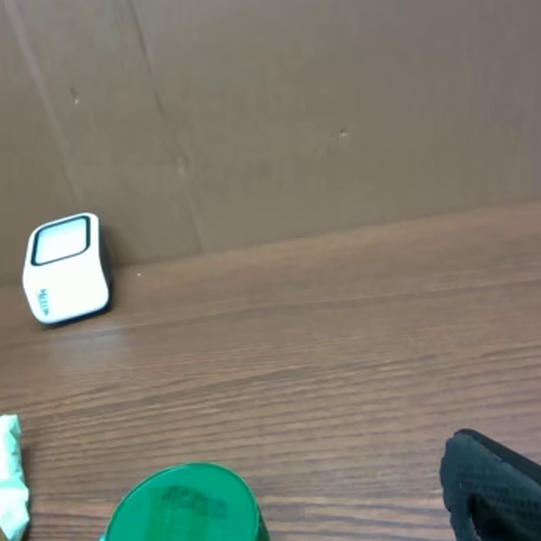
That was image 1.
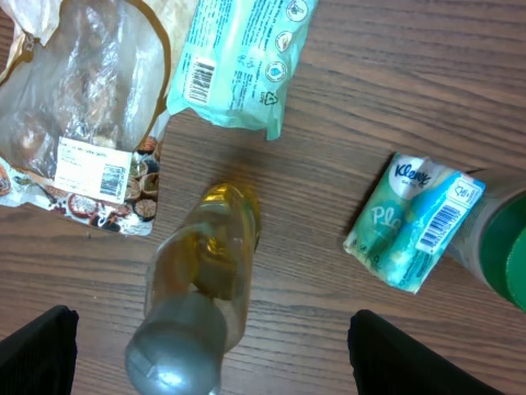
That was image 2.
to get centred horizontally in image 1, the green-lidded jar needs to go right.
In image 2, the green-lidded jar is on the right.
